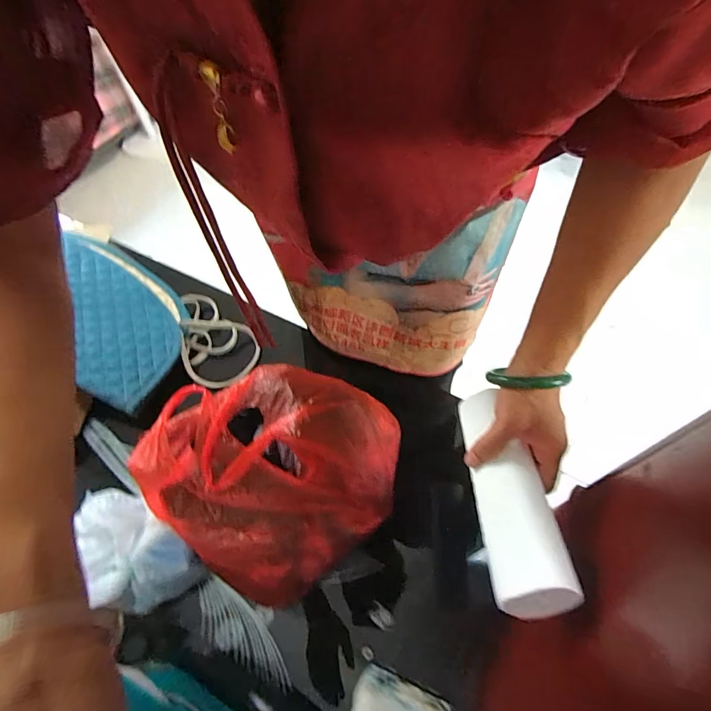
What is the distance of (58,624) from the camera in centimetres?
14.3

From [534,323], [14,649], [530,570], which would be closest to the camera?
[14,649]

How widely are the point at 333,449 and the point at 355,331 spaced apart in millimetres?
238

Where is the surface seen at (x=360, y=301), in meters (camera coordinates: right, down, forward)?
(0.008, -0.081, 0.623)

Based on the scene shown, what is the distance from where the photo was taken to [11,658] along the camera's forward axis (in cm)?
13.1

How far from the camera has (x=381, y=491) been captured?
1.671 feet

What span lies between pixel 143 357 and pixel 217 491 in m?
0.286

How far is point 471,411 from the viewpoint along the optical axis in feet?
1.458

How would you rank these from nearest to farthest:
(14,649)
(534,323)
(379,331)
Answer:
(14,649) → (534,323) → (379,331)

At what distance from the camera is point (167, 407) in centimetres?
57.0

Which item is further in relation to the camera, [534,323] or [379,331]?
[379,331]

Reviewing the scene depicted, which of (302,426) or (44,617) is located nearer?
(44,617)

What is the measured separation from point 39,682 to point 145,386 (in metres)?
0.585

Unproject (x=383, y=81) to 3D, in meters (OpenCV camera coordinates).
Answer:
(0.013, -0.121, 0.182)

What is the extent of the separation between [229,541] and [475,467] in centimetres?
31.2

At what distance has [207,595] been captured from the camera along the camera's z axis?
1.803 feet

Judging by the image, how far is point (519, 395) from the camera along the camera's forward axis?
375mm

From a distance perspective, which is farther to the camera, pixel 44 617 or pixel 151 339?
pixel 151 339

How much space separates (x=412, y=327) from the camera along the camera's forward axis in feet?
1.978

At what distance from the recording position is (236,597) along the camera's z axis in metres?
0.544

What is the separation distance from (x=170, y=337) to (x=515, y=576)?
63.5 centimetres

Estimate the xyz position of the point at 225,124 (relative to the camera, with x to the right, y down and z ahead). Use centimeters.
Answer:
(-5.7, -10.1, 18.0)

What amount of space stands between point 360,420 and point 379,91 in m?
0.392
